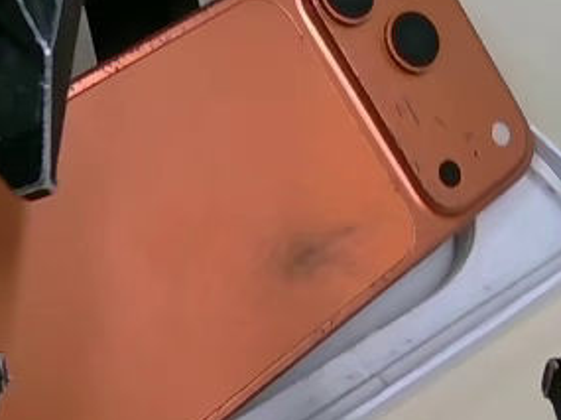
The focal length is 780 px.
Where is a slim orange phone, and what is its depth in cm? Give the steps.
Pixel: (262, 164)
Edge pixels: (101, 68), (282, 371)
Span in pixels = √((282 - 101)² + (371 - 68)²) = 353 px
Physical span ≈ 7.6 cm
Depth = focal length × physical span / span in pixels = 780 × 7.6 / 353 = 16.8 cm
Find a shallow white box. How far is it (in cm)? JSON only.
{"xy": [552, 223], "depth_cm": 20.4}
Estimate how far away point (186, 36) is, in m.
0.174
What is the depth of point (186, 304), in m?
0.166
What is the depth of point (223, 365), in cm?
16.8
